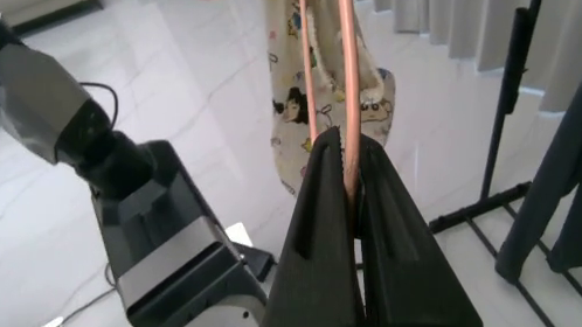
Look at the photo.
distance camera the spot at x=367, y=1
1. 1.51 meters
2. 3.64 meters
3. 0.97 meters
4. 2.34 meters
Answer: 4. 2.34 meters
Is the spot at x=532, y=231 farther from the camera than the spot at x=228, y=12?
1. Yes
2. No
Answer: 2. No
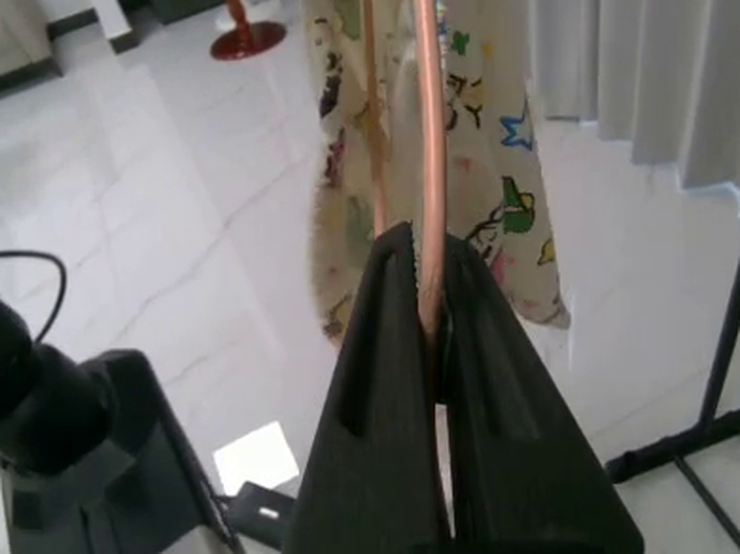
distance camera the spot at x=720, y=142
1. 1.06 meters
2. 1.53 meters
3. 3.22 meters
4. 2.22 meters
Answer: 2. 1.53 meters
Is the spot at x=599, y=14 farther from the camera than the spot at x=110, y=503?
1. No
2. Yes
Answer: 2. Yes
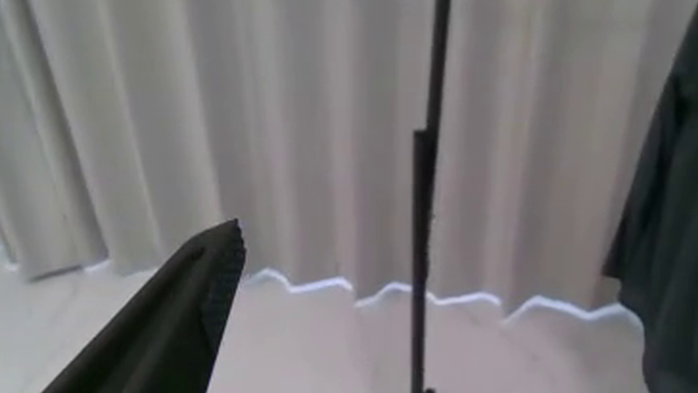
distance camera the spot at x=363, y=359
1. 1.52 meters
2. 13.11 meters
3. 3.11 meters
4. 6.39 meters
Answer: 1. 1.52 meters
